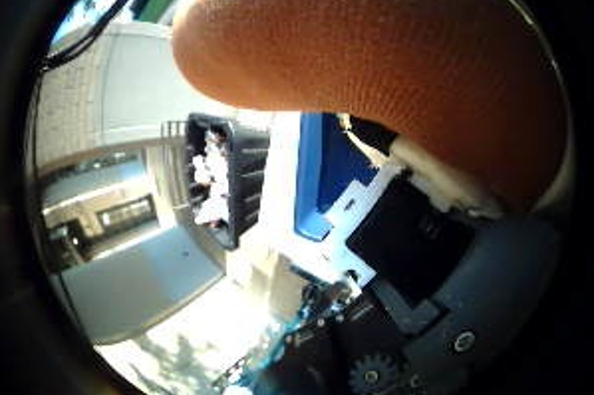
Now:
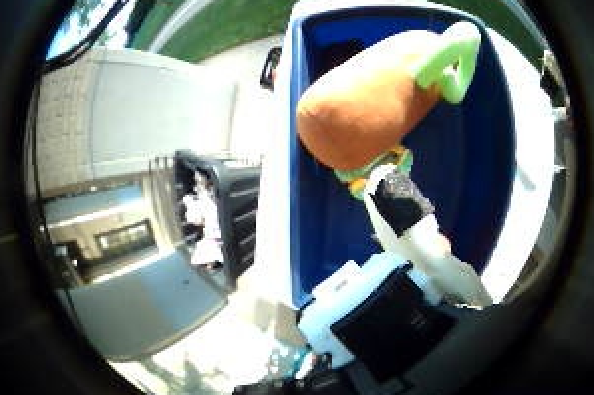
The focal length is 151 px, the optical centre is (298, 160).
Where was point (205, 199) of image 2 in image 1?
[216, 157]
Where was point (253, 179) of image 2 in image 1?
[262, 141]
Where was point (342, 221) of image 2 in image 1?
[340, 163]
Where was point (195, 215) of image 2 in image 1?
[204, 175]
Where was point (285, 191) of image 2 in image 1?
[293, 139]
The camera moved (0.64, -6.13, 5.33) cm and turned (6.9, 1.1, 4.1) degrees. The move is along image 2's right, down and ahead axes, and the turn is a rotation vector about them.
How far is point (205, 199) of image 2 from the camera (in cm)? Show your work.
Match in image 1: (216, 157)
Lens distortion: too large to triangulate
Estimated depth ≈ 45.7 cm
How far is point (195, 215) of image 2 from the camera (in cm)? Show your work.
Match in image 1: (204, 175)
Lens distortion: too large to triangulate
Estimated depth ≈ 53.5 cm
